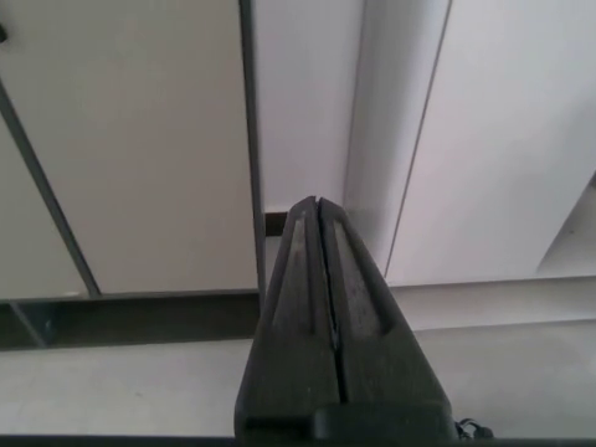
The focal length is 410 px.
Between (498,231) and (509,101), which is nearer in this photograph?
(509,101)

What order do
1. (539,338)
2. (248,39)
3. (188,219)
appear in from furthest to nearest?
(539,338), (188,219), (248,39)

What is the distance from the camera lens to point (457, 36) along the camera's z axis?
388 mm

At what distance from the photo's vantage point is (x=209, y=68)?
0.384 meters

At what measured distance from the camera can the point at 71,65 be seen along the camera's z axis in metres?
0.368

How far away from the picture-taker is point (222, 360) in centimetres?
66.0

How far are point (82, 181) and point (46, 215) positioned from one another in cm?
7.4

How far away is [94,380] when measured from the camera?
626 mm

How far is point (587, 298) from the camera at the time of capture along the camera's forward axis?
0.761 meters

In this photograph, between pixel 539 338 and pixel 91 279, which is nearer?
pixel 91 279

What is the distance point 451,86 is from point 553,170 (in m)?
0.202

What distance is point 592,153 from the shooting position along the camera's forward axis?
19.69 inches

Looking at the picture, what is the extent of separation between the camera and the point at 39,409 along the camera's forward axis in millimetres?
591

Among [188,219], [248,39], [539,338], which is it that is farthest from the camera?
[539,338]

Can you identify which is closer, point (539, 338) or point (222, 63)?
point (222, 63)

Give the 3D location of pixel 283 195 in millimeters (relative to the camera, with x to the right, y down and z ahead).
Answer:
(-30, -56, 825)

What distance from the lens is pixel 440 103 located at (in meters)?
0.432

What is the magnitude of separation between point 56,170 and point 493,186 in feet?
1.716

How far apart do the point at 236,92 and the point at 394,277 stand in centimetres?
36.9

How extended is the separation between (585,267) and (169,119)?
26.55 inches

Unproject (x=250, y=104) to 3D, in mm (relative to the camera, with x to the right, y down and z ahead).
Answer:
(-49, -120, 412)

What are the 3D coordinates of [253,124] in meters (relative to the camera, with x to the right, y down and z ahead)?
(-0.047, -0.104, 0.428)

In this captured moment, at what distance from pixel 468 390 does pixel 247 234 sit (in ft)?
1.462
